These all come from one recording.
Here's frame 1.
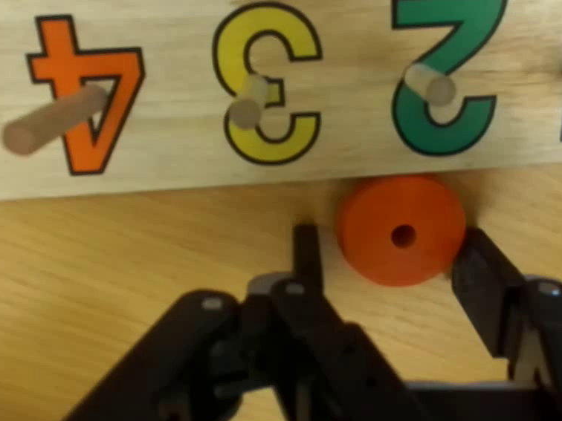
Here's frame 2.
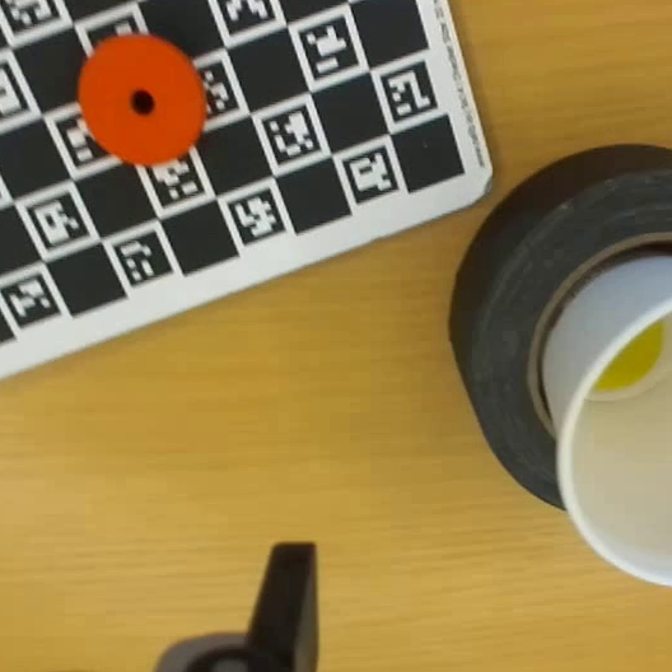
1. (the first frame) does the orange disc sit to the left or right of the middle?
Right.
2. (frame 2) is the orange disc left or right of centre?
Left.
